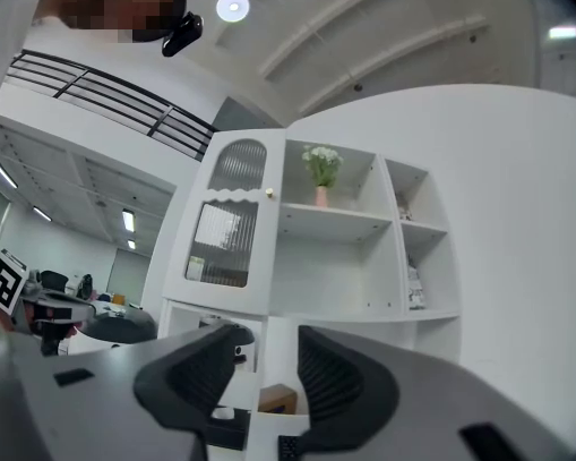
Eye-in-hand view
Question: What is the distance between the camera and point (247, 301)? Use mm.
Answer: 380 mm

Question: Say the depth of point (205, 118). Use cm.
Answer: 239.8 cm

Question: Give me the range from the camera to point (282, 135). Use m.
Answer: 0.613 m

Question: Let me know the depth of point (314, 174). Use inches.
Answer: 25.8 in

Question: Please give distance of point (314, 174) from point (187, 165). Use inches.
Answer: 69.6 in

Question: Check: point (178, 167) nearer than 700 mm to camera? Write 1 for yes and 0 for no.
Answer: 0

